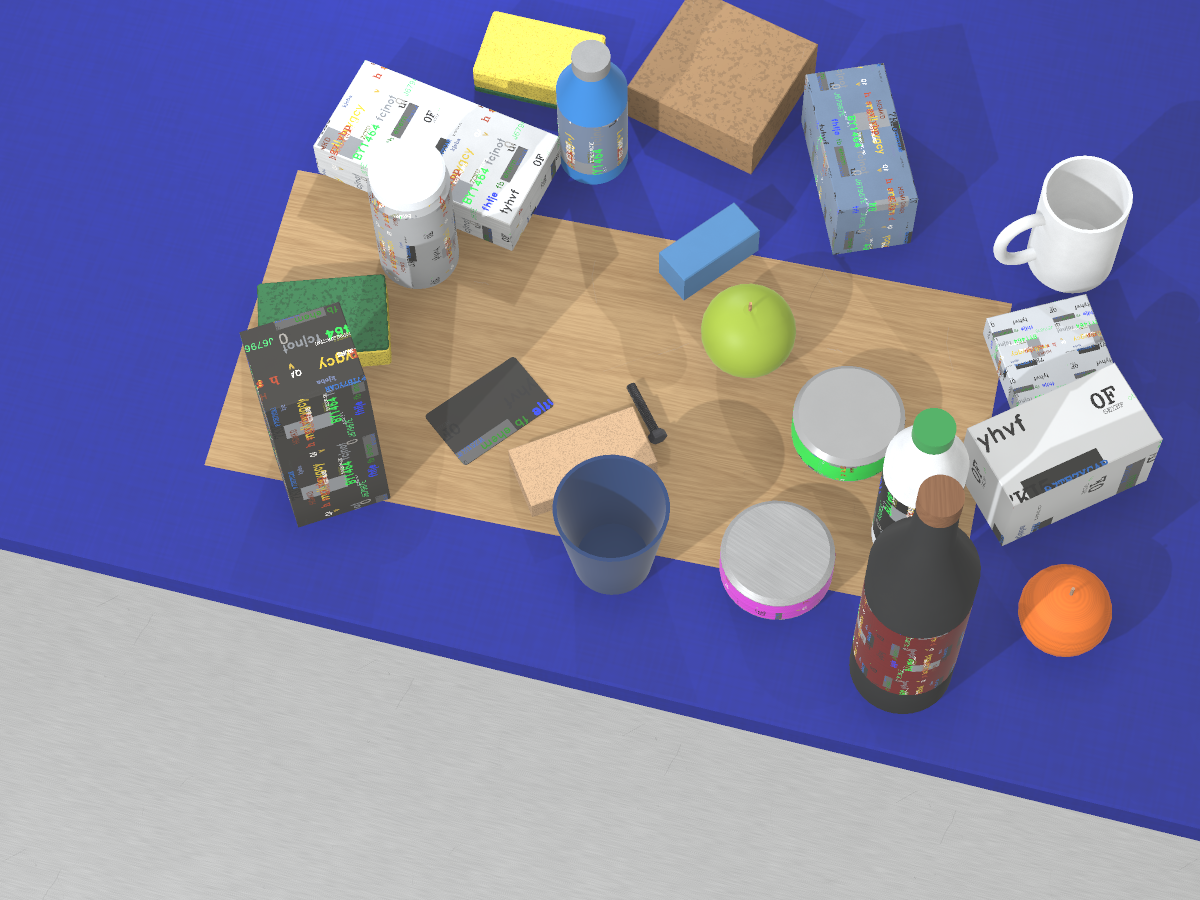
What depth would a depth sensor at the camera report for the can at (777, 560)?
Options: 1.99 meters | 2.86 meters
1.99 meters
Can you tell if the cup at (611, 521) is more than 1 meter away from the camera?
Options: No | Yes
Yes
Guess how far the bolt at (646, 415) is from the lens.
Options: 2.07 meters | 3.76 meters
2.07 meters
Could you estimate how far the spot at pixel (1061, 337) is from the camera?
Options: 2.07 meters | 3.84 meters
2.07 meters
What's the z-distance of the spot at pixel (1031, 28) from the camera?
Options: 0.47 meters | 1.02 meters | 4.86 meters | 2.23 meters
2.23 meters
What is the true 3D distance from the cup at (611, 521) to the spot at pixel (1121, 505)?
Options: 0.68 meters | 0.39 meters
0.39 meters
